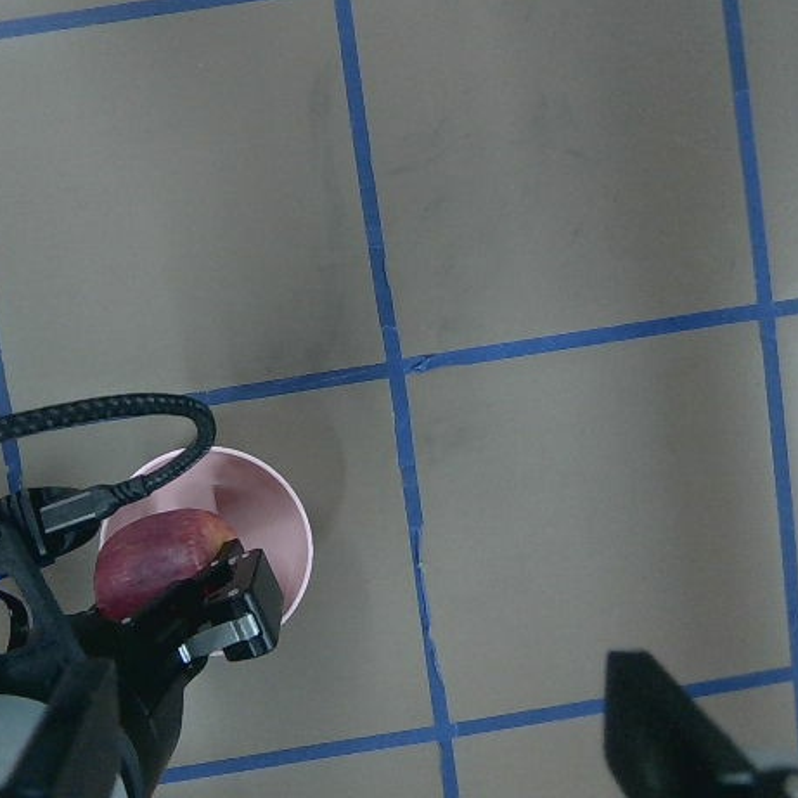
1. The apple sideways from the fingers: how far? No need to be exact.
left: 3 inches
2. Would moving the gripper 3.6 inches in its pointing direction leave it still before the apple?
yes
